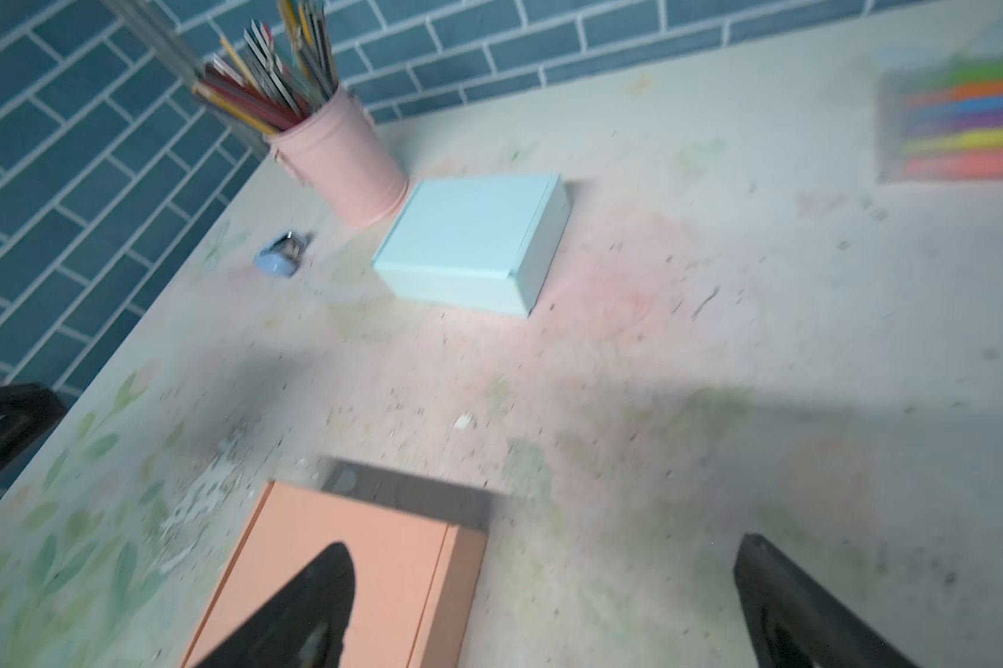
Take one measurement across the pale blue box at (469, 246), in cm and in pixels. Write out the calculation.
Physical size ~ 11.4 cm
Edges: (460, 306), (480, 177)
Size in the image = sqrt((480 - 460)**2 + (306 - 177)**2) = 131 px
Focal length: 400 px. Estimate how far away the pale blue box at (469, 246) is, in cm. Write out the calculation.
Depth = focal length * physical size / size in the image = 400 * 11.4 / 131 = 34.8 cm
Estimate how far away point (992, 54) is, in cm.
29.6
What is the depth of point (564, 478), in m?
0.248
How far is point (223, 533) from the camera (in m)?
0.317
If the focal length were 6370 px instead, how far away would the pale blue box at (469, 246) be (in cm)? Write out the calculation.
Depth = focal length * physical size / size in the image = 6370 * 11.4 / 131 = 554.3 cm
